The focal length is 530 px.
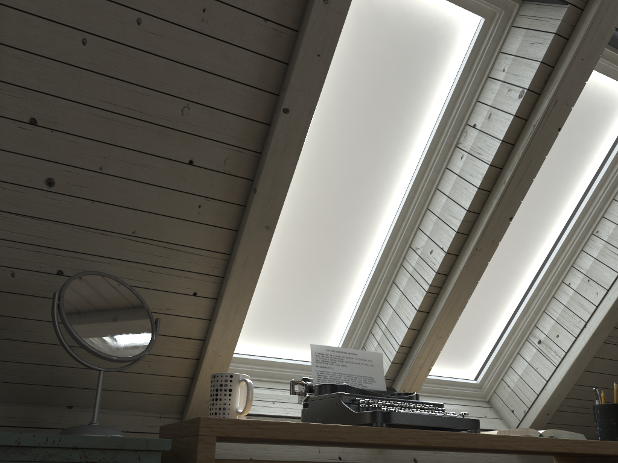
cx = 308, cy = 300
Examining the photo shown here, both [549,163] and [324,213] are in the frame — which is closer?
[324,213]

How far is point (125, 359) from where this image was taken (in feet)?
3.18

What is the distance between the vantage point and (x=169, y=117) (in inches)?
41.1

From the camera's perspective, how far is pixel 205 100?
1.05m

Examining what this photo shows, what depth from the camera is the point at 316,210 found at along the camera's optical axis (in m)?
1.52

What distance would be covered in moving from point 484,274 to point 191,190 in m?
1.12

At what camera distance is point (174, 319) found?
1.28 meters

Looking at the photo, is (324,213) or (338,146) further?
(324,213)

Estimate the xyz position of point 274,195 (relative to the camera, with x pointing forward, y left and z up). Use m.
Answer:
(1.15, 0.07, 0.23)

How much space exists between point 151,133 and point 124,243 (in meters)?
0.25

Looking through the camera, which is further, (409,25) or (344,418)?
(409,25)

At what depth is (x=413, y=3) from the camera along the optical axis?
131 cm

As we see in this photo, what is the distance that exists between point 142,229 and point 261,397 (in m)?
0.68

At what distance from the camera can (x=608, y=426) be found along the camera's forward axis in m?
1.49

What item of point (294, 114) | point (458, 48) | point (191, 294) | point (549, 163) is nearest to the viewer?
point (294, 114)

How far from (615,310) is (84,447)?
5.17ft

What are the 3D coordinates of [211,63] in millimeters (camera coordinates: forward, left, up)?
(1014, 186, 453)

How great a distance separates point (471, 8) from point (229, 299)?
920 millimetres

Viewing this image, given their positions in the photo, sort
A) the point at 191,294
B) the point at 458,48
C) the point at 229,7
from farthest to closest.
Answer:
the point at 458,48, the point at 191,294, the point at 229,7

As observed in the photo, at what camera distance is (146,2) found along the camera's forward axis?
933mm

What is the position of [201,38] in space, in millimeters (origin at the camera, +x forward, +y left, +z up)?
(987, 199, 487)

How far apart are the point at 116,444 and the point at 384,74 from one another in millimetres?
1097

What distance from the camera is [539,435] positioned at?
147 centimetres
